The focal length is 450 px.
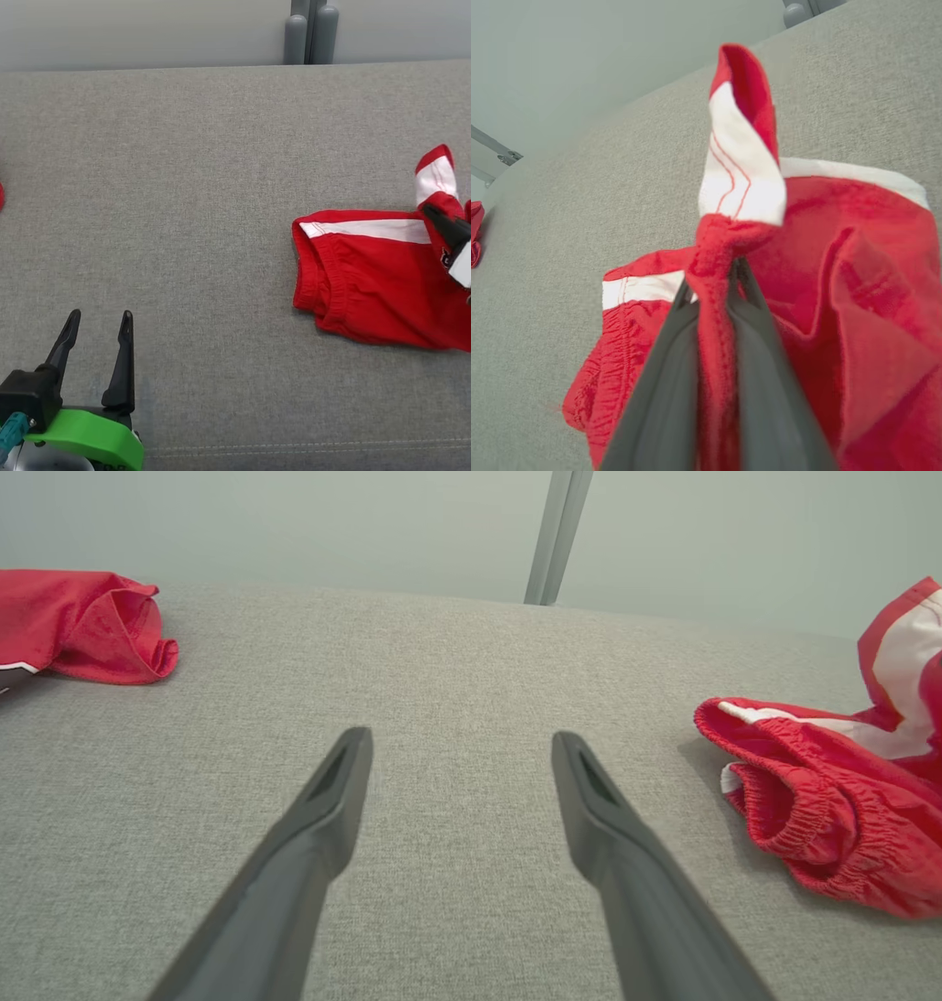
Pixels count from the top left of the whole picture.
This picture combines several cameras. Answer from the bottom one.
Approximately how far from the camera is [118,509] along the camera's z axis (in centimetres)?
59.3

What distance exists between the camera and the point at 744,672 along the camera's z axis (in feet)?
1.327

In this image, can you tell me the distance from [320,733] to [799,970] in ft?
0.852

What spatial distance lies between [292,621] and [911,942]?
0.429 meters

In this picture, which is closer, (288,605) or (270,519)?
(288,605)

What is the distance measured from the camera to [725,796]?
26.5 centimetres

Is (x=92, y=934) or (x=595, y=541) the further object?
(x=595, y=541)

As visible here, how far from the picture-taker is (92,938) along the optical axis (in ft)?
0.518

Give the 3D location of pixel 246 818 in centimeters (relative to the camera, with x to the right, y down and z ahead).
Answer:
(-10.6, 3.9, 20.4)

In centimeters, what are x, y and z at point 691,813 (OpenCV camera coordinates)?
(12.1, 4.2, 25.3)

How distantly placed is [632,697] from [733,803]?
10.3 cm

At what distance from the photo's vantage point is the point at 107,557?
2.066 feet

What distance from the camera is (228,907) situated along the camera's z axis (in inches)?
2.41

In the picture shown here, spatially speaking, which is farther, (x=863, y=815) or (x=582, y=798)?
(x=863, y=815)

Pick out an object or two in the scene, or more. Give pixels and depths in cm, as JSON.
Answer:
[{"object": "garment", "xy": [845, 837], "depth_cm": 20.9}]

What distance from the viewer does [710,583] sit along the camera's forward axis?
80.8 centimetres

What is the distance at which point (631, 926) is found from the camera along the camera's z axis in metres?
0.069

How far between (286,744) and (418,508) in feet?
1.776
